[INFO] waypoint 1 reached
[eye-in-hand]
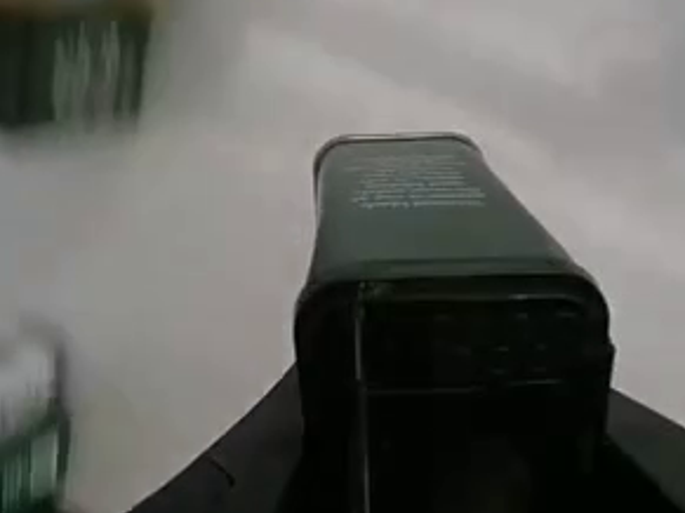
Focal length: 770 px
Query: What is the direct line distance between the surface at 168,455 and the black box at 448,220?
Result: 0.410 m.
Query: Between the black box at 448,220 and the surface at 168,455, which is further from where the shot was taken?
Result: The surface at 168,455.
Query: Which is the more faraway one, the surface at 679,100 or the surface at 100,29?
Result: The surface at 100,29.
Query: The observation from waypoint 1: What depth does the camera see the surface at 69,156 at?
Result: 0.427 m.
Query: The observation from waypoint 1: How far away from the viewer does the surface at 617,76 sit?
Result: 0.291 m.
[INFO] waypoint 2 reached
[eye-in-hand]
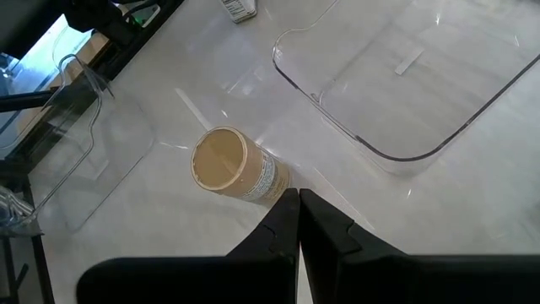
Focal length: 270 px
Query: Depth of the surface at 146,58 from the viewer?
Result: 0.518 m.
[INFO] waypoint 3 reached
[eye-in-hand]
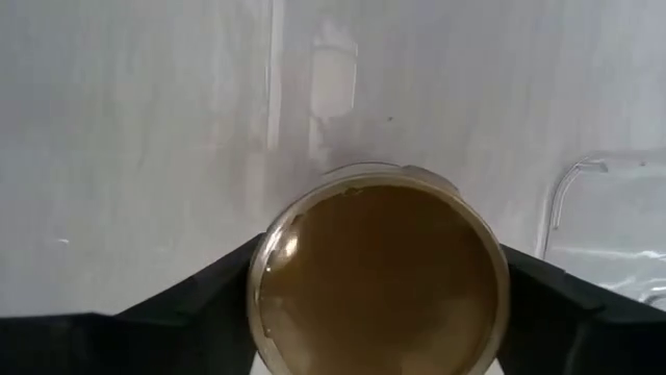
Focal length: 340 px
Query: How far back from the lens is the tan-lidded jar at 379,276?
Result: 0.078 m.
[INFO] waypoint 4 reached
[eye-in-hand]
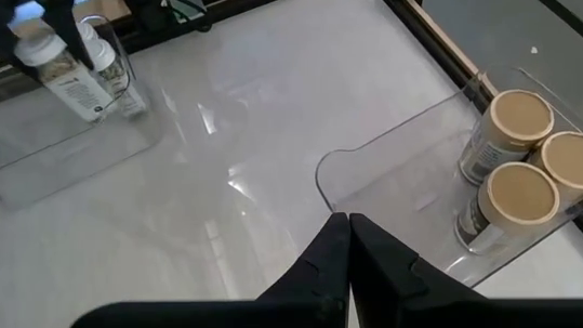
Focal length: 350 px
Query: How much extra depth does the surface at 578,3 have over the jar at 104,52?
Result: 1.212 m.
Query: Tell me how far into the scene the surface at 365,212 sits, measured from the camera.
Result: 0.417 m.
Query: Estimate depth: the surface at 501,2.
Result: 1.737 m.
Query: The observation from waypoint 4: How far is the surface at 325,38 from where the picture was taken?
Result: 0.565 m.
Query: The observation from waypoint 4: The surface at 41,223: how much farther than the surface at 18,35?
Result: 0.113 m.
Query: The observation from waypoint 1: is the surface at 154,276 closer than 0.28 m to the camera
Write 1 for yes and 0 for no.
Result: 0
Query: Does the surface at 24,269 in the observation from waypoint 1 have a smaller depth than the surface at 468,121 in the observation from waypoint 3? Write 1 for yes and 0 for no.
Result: 0
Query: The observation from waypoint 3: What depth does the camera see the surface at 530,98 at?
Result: 0.176 m.
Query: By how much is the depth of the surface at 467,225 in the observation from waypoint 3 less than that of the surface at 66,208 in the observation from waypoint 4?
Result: 0.404 m.
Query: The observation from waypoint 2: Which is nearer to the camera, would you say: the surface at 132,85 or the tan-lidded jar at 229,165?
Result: The tan-lidded jar at 229,165.
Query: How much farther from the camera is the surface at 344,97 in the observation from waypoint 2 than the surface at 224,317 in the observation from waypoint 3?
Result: 0.262 m.
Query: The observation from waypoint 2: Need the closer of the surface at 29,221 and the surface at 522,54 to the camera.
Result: The surface at 522,54.
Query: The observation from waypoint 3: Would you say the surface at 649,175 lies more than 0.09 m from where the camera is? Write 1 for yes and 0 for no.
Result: 1
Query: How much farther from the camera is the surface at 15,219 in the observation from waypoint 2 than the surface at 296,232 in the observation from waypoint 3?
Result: 0.425 m.
